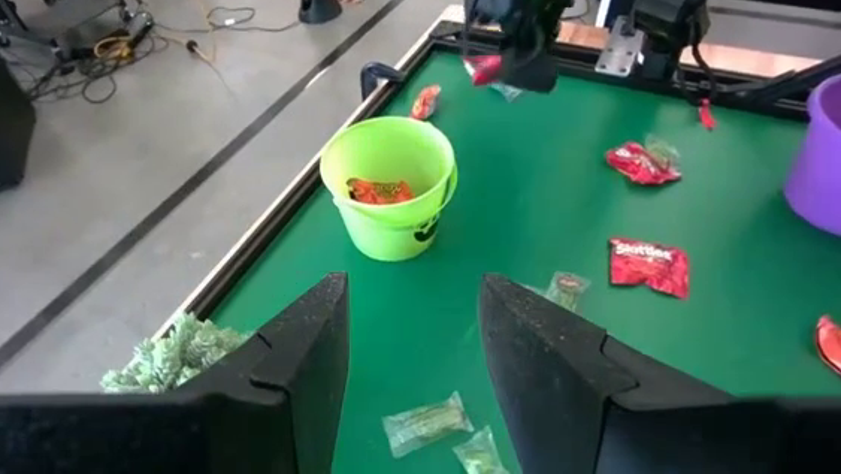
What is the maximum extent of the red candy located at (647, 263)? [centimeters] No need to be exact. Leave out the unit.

8

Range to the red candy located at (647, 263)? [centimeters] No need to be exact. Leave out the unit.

53

